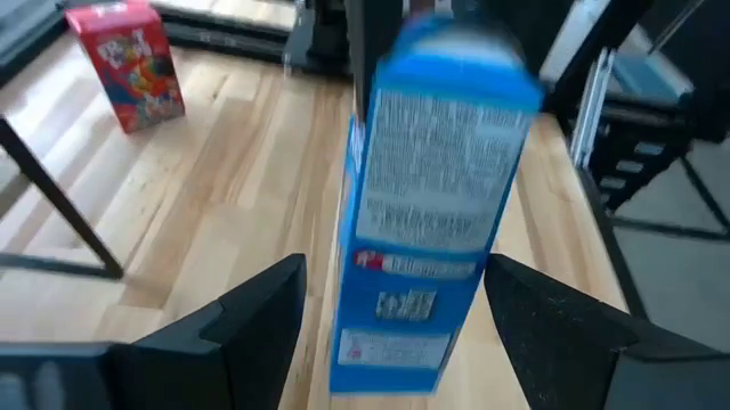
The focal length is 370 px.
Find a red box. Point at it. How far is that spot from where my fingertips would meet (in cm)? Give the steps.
Where the fingertips would meet: pixel (401, 272), depth ≈ 11.0 cm
Red box: pixel (120, 30), depth ≈ 34.3 cm
Forward = object depth − fingertip depth = 34.3 − 11.0 = 23.3 cm
Right of the fingertips ≈ -24.2 cm
Down from the fingertips ≈ -18.6 cm
Distance = √(forward² + right² + down²) = √(23.3² + (-24.2)² + (-18.6)²) = 38.4 cm
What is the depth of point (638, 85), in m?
2.47
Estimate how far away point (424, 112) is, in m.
0.08
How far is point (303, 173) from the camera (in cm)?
42.6
